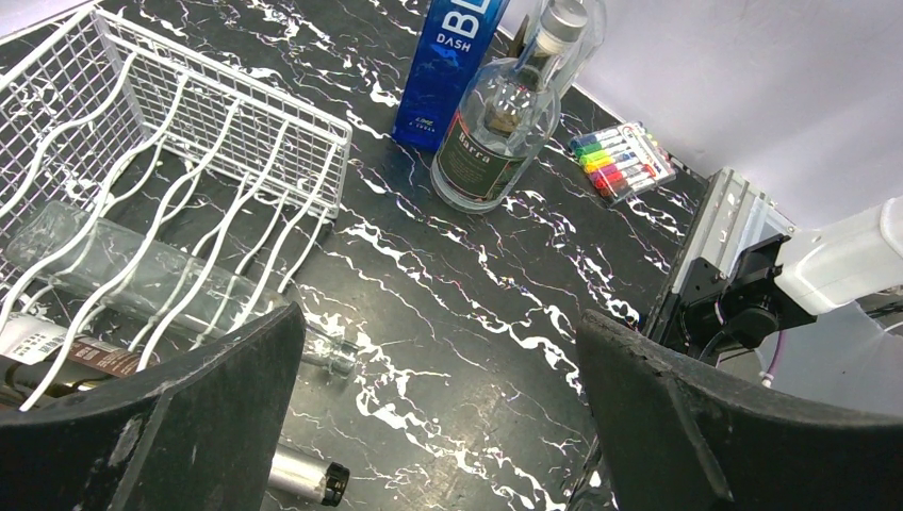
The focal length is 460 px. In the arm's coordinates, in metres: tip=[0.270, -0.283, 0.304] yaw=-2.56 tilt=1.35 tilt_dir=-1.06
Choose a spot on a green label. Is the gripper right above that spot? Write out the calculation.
Green label: at (478, 170)
Where the gripper would land: (337, 421)
Offset right in the picture ~ 0.103 m
Offset up in the picture ~ 0.226 m
Picture right, in the arm's axes = (cos(yaw), sin(yaw)) = (cos(-2.56), sin(-2.56)) = (-0.836, -0.549)
Picture up, in the arm's axes = (-sin(yaw), cos(yaw)) = (0.549, -0.836)
Move = offset right * picture right + offset up * picture up = 0.103 * (-0.836, -0.549) + 0.226 * (0.549, -0.836) = (0.038, -0.245) m
Target = tip + move = (0.270, -0.283) + (0.038, -0.245) = (0.308, -0.528) m
Length of the move = sqrt(0.038**2 + (-0.245)**2) = 0.248 m
Lined up (within 0.02 m)? 0.248 >= 0.02, so no
